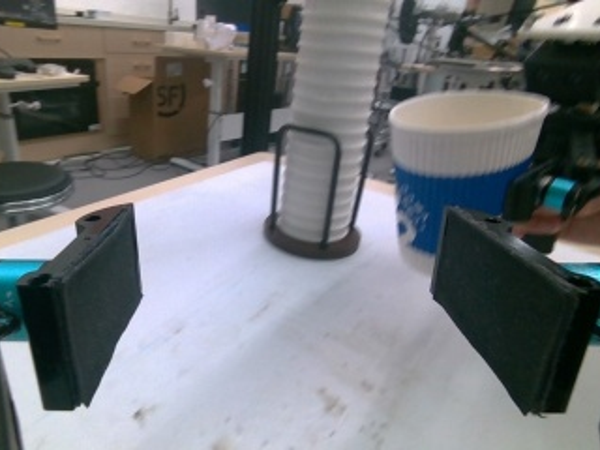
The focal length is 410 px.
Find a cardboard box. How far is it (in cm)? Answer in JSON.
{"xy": [167, 104], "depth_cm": 265.1}
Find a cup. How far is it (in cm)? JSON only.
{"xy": [464, 132], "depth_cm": 19.1}
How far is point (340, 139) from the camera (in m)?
0.382
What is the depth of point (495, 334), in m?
0.079
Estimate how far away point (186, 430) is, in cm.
23.0
